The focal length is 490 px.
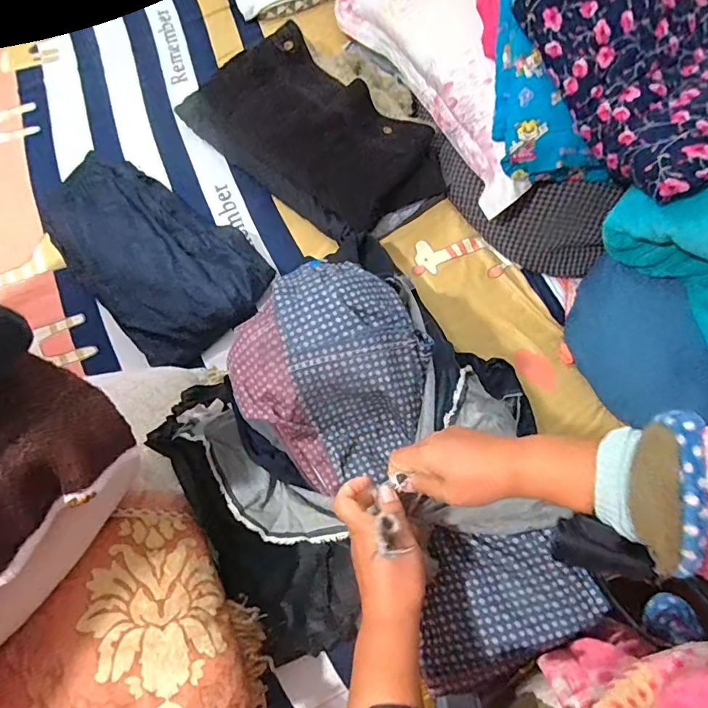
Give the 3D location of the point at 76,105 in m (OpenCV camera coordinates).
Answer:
(-0.691, -0.618, 1.227)

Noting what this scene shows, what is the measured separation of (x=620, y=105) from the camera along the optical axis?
818 millimetres

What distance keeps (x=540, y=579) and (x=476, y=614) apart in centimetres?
7.8

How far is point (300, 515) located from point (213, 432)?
179mm

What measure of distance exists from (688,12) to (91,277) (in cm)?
120.3

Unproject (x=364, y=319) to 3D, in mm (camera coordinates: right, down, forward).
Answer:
(13, -40, 573)

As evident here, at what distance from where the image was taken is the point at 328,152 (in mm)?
1064

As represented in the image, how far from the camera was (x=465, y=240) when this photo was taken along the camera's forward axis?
1.089 m

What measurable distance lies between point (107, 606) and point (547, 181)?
3.398 ft

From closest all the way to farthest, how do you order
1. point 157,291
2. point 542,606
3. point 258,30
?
point 542,606
point 157,291
point 258,30

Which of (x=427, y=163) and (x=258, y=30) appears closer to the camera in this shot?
(x=427, y=163)

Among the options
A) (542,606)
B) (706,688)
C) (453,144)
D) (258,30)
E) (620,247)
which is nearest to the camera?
(706,688)

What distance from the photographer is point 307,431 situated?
23.40 inches

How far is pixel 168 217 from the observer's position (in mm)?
1017

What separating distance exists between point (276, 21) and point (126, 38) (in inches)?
15.69

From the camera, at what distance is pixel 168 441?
67.7 cm

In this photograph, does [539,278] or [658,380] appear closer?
[658,380]

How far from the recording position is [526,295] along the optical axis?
103.2cm

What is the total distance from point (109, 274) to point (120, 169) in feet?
0.807

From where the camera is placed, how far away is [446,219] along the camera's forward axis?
1106mm

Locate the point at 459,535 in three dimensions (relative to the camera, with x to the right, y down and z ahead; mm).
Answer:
(117, 202, 534)

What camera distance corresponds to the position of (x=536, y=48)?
2.868 ft

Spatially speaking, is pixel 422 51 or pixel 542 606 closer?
pixel 542 606
